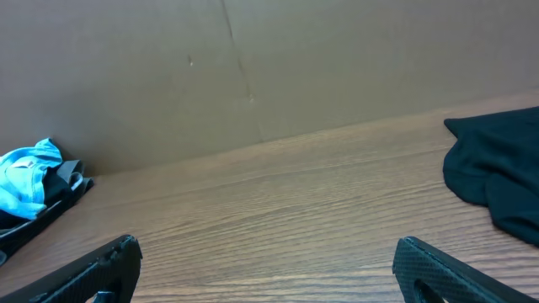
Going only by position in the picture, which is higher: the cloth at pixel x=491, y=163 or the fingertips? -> The cloth at pixel x=491, y=163 is higher in the picture.
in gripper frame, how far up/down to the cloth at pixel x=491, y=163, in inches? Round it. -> In gripper coordinates, the vertical correction needed to align with the cloth at pixel x=491, y=163 is 4 inches down.
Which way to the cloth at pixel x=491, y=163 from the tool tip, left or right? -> In the photo, the cloth at pixel x=491, y=163 is found to the right of the gripper.
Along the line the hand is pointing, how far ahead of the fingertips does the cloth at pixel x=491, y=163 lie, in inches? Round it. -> Ignoring sideways offset, the cloth at pixel x=491, y=163 is ahead of the fingertips along the gripper's pointing direction by 9 inches.
